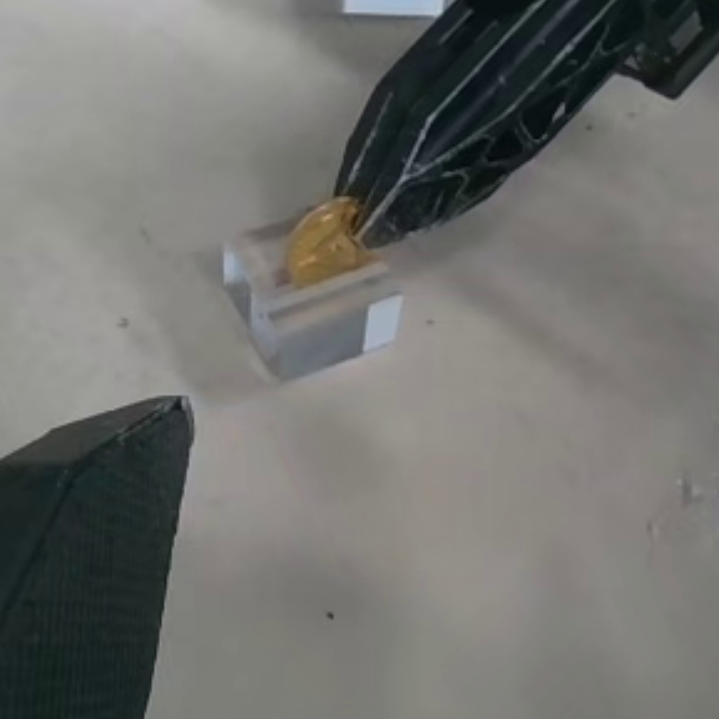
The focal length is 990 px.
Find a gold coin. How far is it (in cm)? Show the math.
Location: (324, 247)
Edge pixels: (313, 208), (335, 275)
Apparent span = sqrt((335 - 313)^2 + (275 - 208)^2) = 71 px
True span ≈ 1.5 cm
Depth = focal length * true span / apparent span = 990 * 1.5 / 71 = 20.9 cm
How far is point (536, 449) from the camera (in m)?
0.213
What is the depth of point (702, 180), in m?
0.270
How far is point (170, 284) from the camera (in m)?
0.223
